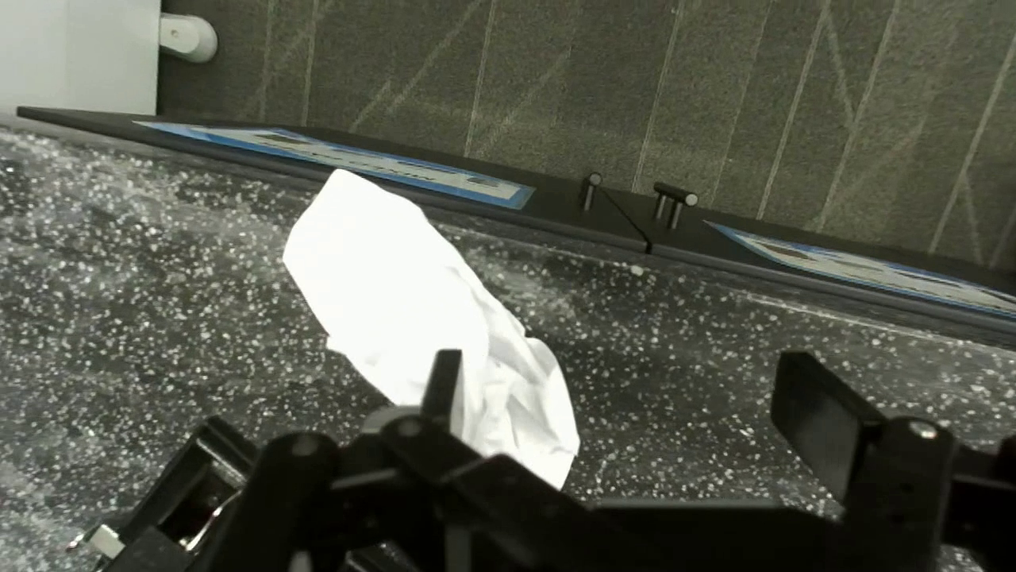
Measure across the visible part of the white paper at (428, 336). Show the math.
Actual size ≈ 14.1 cm
Edge pixels: (309, 207), (563, 482)
Size in pixels = sqrt((563 - 309)^2 + (482 - 207)^2) = 374 px
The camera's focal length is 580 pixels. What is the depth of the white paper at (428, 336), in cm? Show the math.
Depth = focal length * actual size / size in pixels = 580 * 14.1 / 374 = 21.9 cm
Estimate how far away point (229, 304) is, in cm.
23.6
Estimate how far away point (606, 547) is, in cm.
7.6
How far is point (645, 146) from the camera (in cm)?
104.3
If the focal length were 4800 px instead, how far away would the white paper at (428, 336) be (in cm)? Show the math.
Depth = focal length * actual size / size in pixels = 4800 * 14.1 / 374 = 181.0 cm
